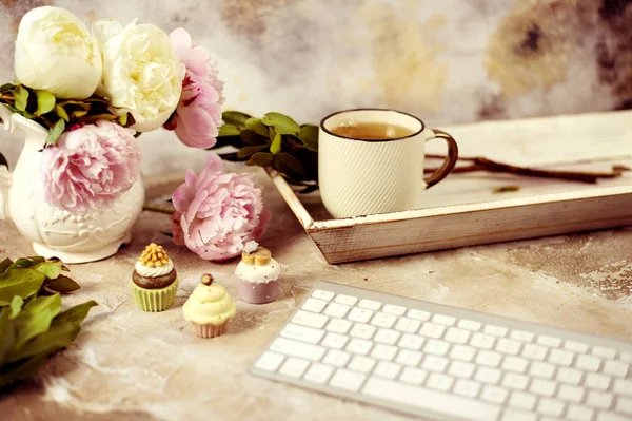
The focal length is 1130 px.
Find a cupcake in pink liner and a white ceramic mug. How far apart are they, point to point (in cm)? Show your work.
Cupcake in pink liner: at (209, 308), depth ≈ 81.1 cm
White ceramic mug: at (376, 165), depth ≈ 93.7 cm
Difference in the image plane ≈ 16.7 cm
Depth difference = 93.7 − 81.1 = 12.6 cm
Total distance = √(difference in the image plane² + depth difference²) = √(16.7² + 12.6²) = 20.9 cm
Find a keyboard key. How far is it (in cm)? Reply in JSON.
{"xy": [297, 348], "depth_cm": 79.5}
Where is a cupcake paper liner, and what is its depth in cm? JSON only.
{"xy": [155, 297], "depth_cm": 85.2}
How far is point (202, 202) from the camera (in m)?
0.922
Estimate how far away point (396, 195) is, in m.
0.953
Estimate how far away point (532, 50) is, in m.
1.212
